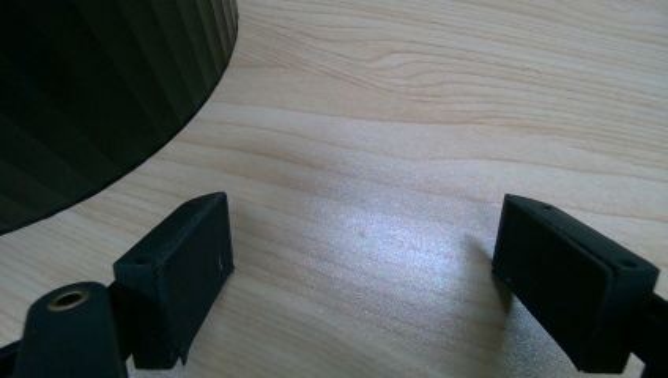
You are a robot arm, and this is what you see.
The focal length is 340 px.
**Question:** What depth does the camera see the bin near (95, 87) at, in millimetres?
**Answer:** Roughly 89 millimetres from the viewpoint.

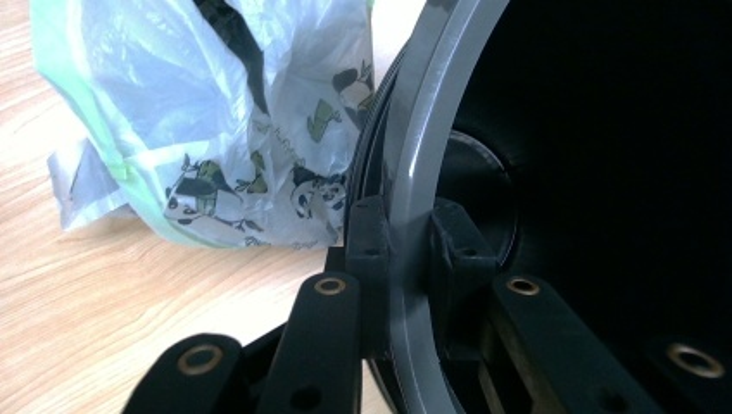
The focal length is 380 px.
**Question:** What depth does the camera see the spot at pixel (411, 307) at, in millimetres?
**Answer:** Roughly 93 millimetres from the viewpoint.

